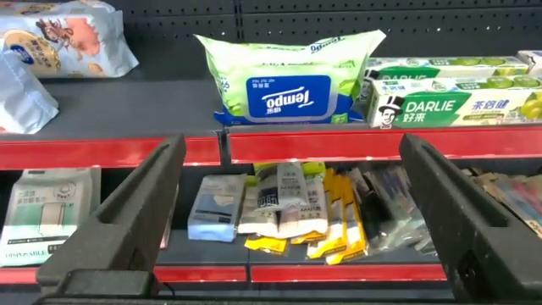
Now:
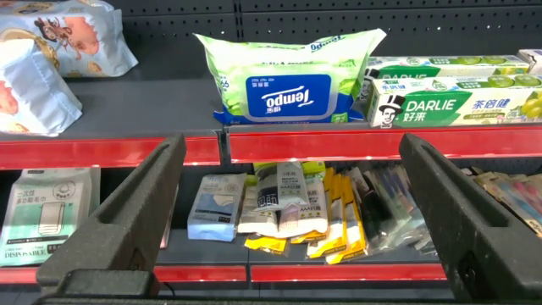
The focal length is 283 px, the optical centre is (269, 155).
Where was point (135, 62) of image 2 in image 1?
[136, 62]
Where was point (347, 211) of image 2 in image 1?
[347, 211]
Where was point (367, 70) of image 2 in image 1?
[367, 71]
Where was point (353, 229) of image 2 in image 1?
[353, 229]
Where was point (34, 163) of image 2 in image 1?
[35, 164]
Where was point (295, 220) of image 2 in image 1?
[295, 221]
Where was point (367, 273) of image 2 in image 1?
[368, 273]
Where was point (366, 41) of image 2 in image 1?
[366, 43]
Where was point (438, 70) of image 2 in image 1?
[437, 71]
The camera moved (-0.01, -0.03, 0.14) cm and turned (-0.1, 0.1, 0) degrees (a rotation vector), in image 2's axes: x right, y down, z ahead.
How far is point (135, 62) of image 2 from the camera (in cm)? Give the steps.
In image 1: (136, 62)
Lens distortion: small
With the camera's turn undone = (136, 62) rotated by (0.1, -0.1, 0) degrees = (135, 61)
Parallax in y = 61 - 62 = -1 px, too small to triangulate
Depth ≈ 50.7 cm
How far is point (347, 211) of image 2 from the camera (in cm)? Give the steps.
In image 1: (347, 211)
Lens distortion: small
With the camera's turn undone = (347, 211) rotated by (0.1, -0.1, 0) degrees = (346, 210)
Parallax in x = 346 - 347 = -1 px, too small to triangulate
Depth ≈ 68.9 cm
